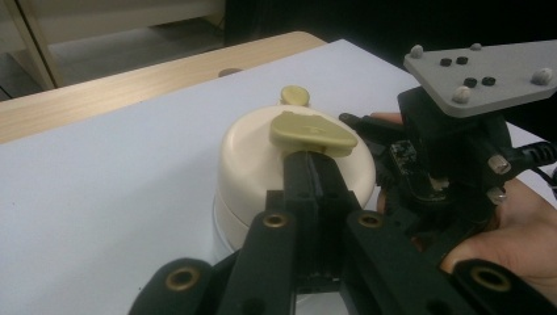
### Measure how much further back the point at (103, 267) is relative to the point at (411, 232).
About 54 mm.

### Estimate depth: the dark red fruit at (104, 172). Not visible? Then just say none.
none

### the point at (16, 139) or the flat olive handle nearer to camera
Not visible? Then just say none.
The flat olive handle.

### what is distance of the point at (481, 156) to the camera
About 105 mm.

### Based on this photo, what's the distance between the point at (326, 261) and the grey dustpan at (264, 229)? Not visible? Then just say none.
none

### Where in the image can you see a small olive knob? Not visible? Then just say none.
(294, 96)

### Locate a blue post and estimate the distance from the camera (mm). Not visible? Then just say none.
none

